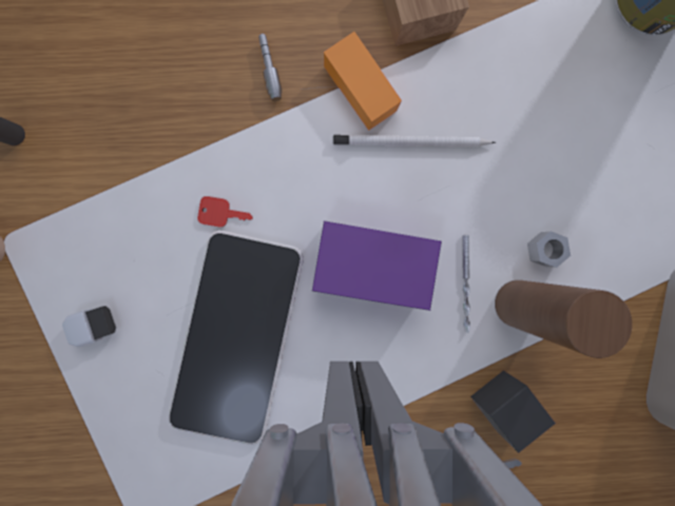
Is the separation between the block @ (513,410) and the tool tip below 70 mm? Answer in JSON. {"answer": false}
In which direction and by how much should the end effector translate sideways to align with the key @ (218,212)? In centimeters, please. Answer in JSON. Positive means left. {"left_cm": 10.0}
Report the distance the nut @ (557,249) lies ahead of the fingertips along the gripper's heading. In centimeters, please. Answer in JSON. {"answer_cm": 13.1}
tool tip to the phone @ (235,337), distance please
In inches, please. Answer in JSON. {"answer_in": 6.0}
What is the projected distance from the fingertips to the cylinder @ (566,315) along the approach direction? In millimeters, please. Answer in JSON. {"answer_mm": 51}
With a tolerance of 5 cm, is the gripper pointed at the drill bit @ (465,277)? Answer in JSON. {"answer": false}
